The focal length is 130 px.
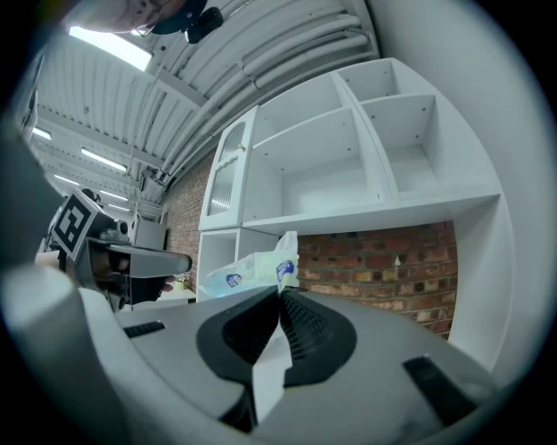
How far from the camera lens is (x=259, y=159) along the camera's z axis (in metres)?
0.525

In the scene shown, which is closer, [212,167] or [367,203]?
[367,203]

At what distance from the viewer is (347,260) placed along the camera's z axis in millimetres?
492

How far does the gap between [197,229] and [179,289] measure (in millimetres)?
649

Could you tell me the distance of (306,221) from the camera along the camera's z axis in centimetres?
31.4

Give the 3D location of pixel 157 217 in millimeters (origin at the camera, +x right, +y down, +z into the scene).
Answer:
(-2884, -92, 2435)

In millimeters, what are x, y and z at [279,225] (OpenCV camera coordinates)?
(1, 11, 374)

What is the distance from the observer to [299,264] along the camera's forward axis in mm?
598

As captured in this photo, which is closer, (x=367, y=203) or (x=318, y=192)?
(x=367, y=203)

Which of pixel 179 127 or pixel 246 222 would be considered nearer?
pixel 246 222

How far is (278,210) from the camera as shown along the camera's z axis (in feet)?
1.998

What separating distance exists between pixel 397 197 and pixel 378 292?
408mm

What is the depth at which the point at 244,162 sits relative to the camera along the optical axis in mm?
455

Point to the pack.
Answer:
(248, 267)

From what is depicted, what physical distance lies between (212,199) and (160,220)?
297.5 cm

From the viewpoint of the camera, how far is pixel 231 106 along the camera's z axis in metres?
0.989

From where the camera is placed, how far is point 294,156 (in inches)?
20.55

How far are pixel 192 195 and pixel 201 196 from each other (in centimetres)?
32.9
